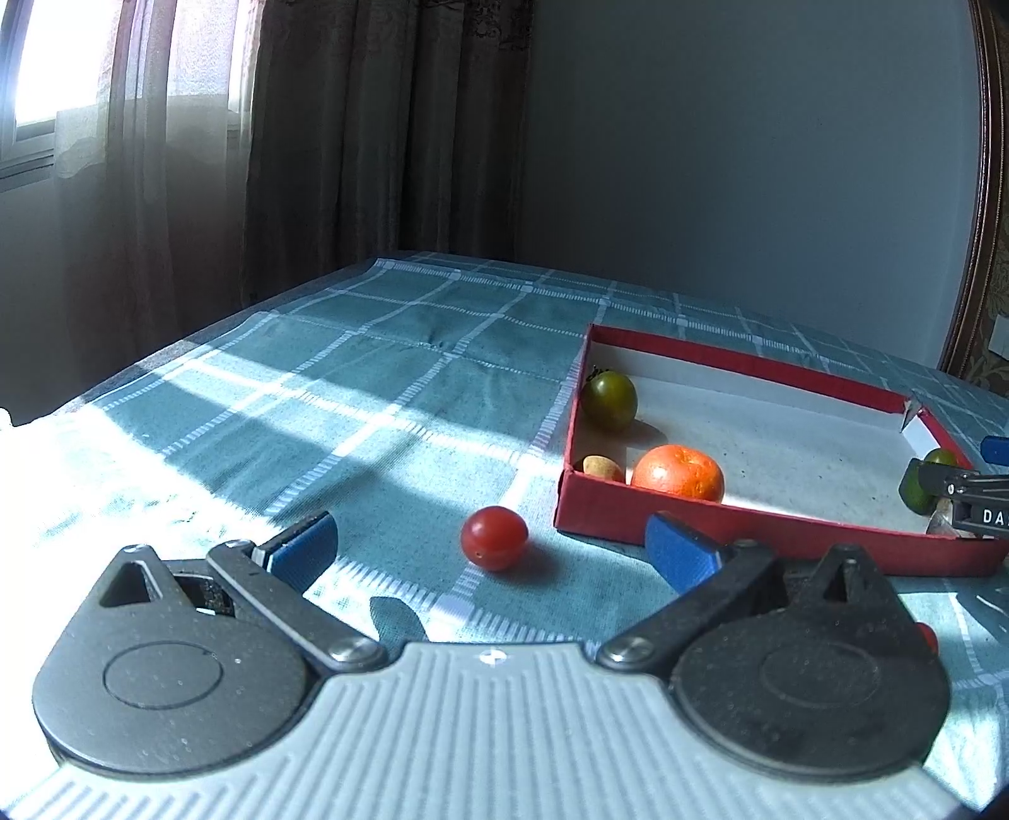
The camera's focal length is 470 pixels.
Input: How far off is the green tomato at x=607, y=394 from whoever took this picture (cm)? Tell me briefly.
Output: In this image, the depth of the green tomato at x=607, y=394 is roughly 26.0 centimetres.
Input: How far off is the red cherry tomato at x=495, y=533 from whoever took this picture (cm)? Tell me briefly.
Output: In this image, the depth of the red cherry tomato at x=495, y=533 is roughly 17.2 centimetres.
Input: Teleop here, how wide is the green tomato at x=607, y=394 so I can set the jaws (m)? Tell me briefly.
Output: The green tomato at x=607, y=394 has a width of 0.034 metres.
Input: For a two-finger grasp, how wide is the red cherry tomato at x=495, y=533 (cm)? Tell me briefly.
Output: The breadth of the red cherry tomato at x=495, y=533 is about 2.5 centimetres.
